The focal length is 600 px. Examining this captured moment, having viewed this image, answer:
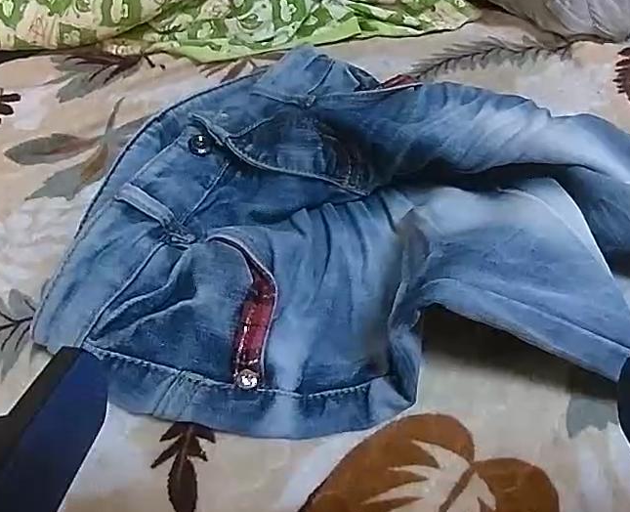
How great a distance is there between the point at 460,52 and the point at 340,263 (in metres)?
0.336

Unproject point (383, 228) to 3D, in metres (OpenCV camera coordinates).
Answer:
(0.041, -0.016, 0.356)

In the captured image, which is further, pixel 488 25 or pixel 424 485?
pixel 488 25

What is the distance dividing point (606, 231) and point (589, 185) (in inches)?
1.23

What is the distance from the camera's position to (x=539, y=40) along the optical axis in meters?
0.581

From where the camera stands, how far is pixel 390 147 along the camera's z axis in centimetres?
35.6

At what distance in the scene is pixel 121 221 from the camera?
0.311m

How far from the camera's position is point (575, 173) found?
0.345 meters

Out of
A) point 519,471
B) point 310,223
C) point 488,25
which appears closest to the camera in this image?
point 519,471

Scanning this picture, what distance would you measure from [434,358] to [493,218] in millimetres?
83

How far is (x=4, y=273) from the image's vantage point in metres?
0.350

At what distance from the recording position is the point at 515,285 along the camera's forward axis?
261mm

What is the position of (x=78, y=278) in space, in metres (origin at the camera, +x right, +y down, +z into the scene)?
(-0.119, 0.014, 0.286)

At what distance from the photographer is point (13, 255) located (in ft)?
1.185

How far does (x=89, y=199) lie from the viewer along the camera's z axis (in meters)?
0.406

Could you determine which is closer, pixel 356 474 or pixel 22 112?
pixel 356 474

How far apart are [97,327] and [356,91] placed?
27.4cm

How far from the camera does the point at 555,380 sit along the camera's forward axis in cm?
28.8

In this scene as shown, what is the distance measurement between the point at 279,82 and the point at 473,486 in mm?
328

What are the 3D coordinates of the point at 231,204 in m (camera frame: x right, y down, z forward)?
(-0.051, -0.031, 0.367)

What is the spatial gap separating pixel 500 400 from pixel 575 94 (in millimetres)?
348

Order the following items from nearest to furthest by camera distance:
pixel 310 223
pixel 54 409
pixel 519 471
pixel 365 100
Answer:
pixel 54 409
pixel 519 471
pixel 310 223
pixel 365 100
